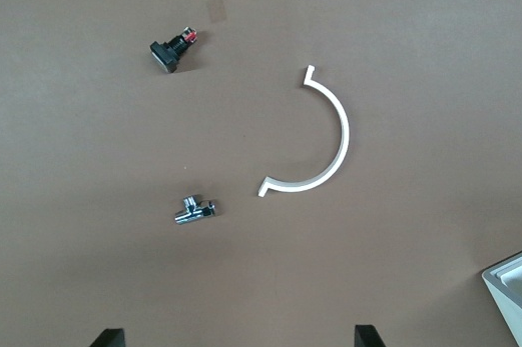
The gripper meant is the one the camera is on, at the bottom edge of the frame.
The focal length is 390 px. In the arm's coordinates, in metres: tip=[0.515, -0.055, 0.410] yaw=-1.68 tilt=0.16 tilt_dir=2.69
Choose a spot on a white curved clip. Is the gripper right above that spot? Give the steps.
White curved clip: pixel (274, 184)
Where the gripper would land: (274, 162)
Error right in the picture ≈ -0.002 m
Error up in the picture ≈ -0.028 m
Picture right, in the arm's axes = (cos(yaw), sin(yaw)) = (cos(-1.68), sin(-1.68)) = (-0.109, -0.994)
Picture up, in the arm's axes = (-sin(yaw), cos(yaw)) = (0.994, -0.109)
Move = error right · picture right + error up · picture up = -0.002 · (-0.109, -0.994) + (-0.028) · (0.994, -0.109) = (-0.028, 0.005) m
Target = tip + move = (0.515, -0.055) + (-0.028, 0.005) = (0.487, -0.050) m
Distance to move = √((-0.028)² + 0.005²) = 0.028 m
Lined up (within 0.02 m)? 0.028 ≥ 0.02, so no
